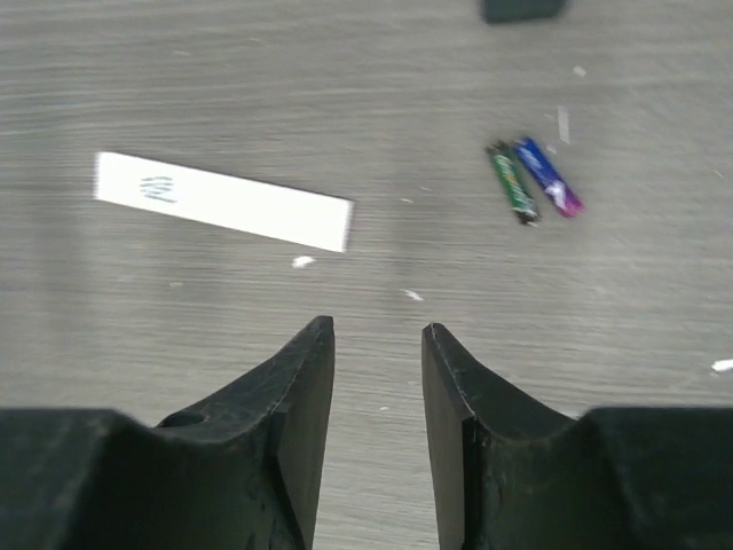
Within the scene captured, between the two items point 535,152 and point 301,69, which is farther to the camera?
point 301,69

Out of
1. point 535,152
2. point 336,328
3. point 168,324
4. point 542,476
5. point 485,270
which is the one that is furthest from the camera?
point 168,324

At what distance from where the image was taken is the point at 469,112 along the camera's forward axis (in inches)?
9.69

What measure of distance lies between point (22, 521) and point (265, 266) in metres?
0.261

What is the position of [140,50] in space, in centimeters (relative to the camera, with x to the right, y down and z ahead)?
(-12.6, -12.5, 28.1)

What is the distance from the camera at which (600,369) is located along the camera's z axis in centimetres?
25.4

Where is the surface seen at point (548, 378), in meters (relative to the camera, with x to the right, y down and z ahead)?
(0.098, 0.056, 0.261)

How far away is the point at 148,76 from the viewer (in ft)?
0.926

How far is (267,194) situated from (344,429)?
0.144 meters

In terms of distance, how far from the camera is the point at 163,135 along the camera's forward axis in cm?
28.7

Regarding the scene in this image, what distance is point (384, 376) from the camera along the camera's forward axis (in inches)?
11.14

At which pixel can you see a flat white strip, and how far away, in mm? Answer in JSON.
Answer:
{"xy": [222, 199], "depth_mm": 283}

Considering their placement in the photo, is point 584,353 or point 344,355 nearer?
point 584,353

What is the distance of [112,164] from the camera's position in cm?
29.5

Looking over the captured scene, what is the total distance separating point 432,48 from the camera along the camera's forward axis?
24.4 centimetres

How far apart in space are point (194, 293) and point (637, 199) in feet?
0.817

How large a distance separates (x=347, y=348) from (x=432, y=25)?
17.6 centimetres

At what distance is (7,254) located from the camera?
12.90 inches
